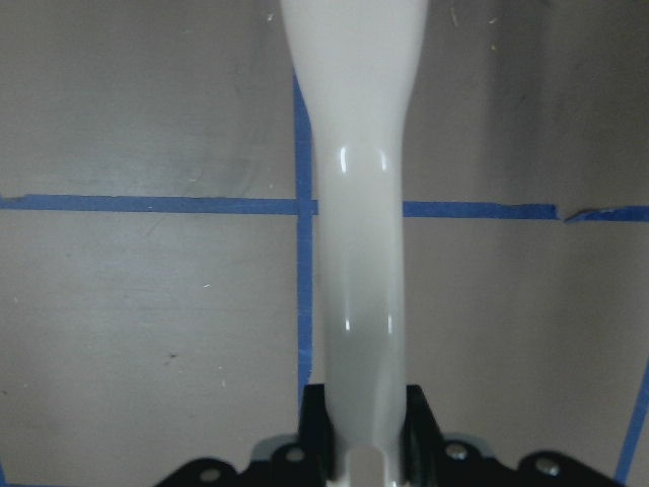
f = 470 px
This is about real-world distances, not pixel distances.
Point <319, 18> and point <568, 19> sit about 19.1cm from each other.
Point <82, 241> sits 30.0cm from the camera.
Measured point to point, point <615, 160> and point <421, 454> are 23.1cm apart.
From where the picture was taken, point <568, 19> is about 24.8cm away.
